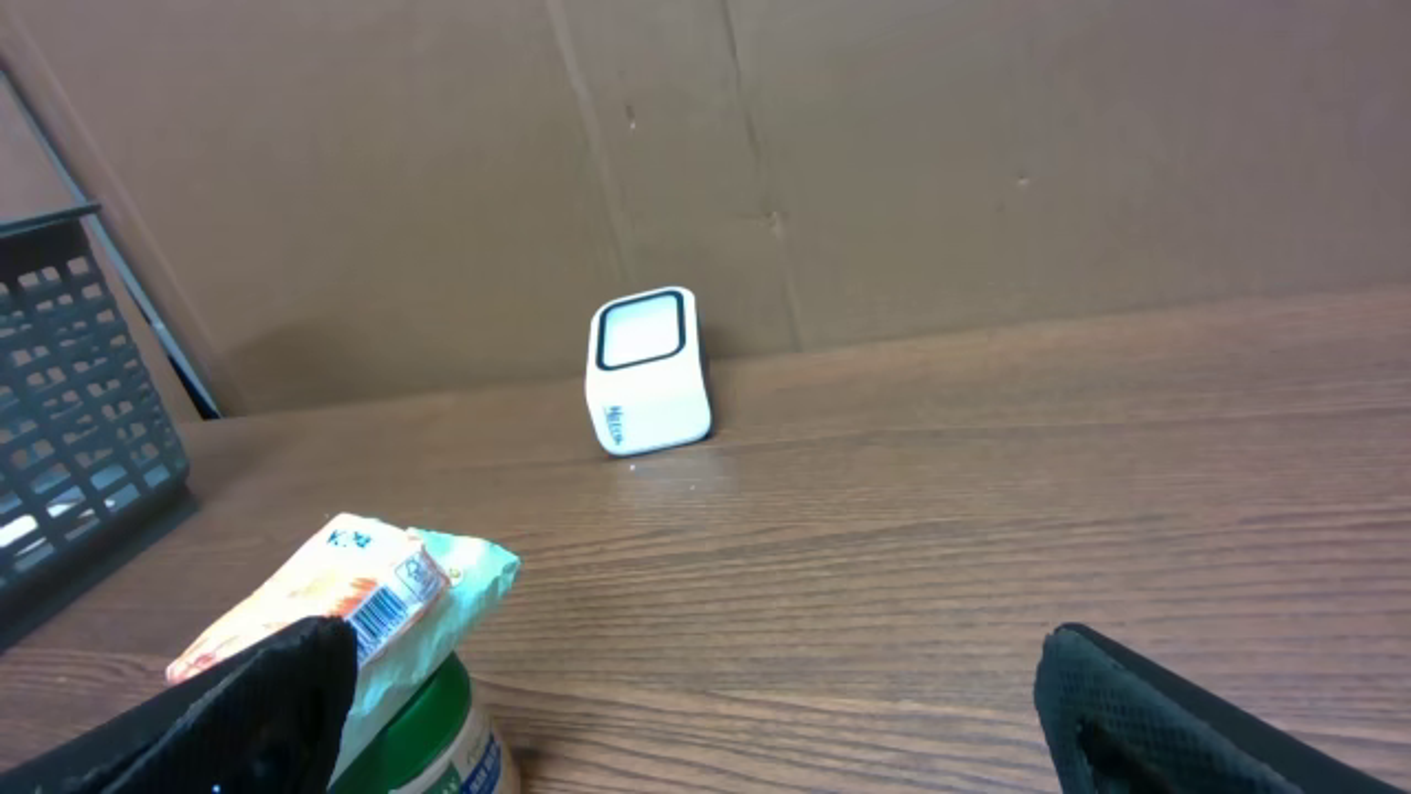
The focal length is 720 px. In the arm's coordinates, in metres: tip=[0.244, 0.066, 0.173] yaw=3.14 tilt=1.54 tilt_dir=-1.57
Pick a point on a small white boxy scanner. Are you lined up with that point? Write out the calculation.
Small white boxy scanner: pixel (649, 404)
Going straight down, the gripper lands: below the picture
Error right in the picture ≈ -0.080 m
Error up in the picture ≈ 0.405 m
Picture right, in the arm's axes = (cos(yaw), sin(yaw)) = (cos(3.14), sin(3.14)) = (-1.000, 0.002)
Picture up, in the arm's axes = (-sin(yaw), cos(yaw)) = (-0.002, -1.000)
Move = error right × picture right + error up × picture up = -0.080 × (-1.000, 0.002) + 0.405 × (-0.002, -1.000) = (0.079, -0.405) m
Goal = tip + move = (0.244, 0.066) + (0.079, -0.405) = (0.323, -0.339) m
Distance to move = √(0.079² + (-0.405)²) = 0.413 m
Lined up (within 0.02 m)? 0.413 ≥ 0.02, so no
